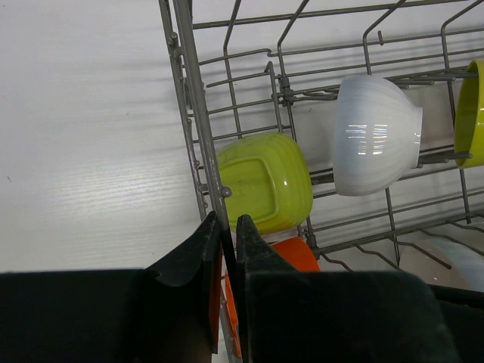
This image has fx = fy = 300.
Question: Were the photo reflected across its horizontal midline, where would the white bowl at (379, 122) end up, left or right?
Answer: Right.

Question: Say the white bowl at (379, 122) is blown rightward. Does it drift toward the edge or the middle of the image?
Answer: The edge.

